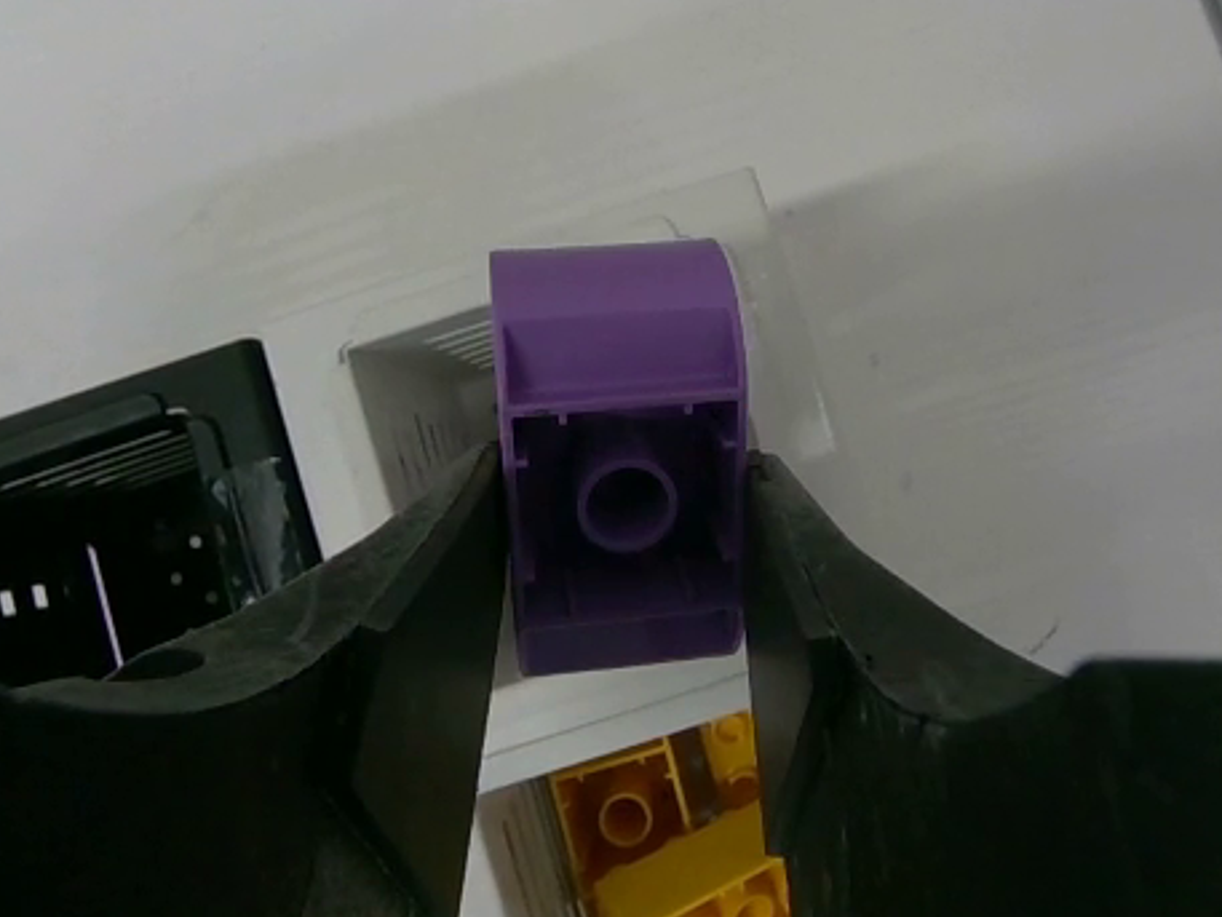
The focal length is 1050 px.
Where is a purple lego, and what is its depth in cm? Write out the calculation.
Position in the image: (621, 370)
Edge pixels: (613, 248), (638, 664)
Size in pixels = √((638 - 613)² + (664 - 248)²) = 417 px
Actual size ≈ 5.9 cm
Distance from the camera = focal length · actual size / size in pixels = 1050 · 5.9 / 417 = 14.9 cm
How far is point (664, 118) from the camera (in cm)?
34.9
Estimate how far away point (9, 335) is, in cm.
34.8
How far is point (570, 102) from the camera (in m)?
0.35
